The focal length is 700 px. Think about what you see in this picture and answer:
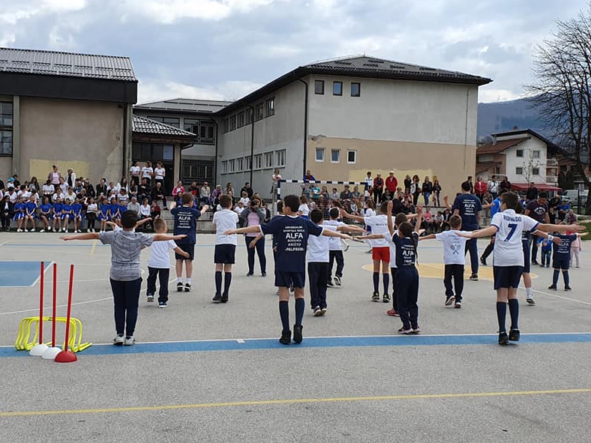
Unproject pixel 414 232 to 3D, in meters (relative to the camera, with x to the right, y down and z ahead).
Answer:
(1.77, 0.17, 10.39)

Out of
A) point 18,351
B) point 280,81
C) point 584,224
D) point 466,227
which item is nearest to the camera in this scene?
point 18,351

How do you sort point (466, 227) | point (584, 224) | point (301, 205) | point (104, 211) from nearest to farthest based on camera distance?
point (466, 227)
point (301, 205)
point (104, 211)
point (584, 224)

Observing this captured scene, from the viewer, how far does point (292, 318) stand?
1058 centimetres

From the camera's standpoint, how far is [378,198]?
36.8 m

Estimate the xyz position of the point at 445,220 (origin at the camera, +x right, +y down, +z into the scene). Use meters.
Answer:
(6.29, -0.03, 29.16)

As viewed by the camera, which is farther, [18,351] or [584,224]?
[584,224]

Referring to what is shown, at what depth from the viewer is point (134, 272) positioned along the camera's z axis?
8504 millimetres

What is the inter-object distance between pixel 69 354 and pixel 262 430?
315 cm

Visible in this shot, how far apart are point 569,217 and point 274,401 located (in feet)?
47.1

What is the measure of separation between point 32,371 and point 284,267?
3.17 metres

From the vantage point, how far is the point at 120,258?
853cm

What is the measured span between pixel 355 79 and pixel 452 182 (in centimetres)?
901

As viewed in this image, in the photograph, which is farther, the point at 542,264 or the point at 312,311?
the point at 542,264

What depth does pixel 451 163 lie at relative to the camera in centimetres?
4457

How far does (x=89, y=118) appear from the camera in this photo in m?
37.3

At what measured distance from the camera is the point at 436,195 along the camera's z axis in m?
38.3

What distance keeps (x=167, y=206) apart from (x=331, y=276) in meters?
20.8

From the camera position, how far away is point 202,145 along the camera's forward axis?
216 feet

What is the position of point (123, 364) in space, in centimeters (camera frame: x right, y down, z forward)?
(-187, 156, 761)

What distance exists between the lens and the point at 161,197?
33.5 meters

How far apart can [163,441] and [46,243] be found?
19.8m

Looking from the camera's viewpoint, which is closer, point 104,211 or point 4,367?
point 4,367
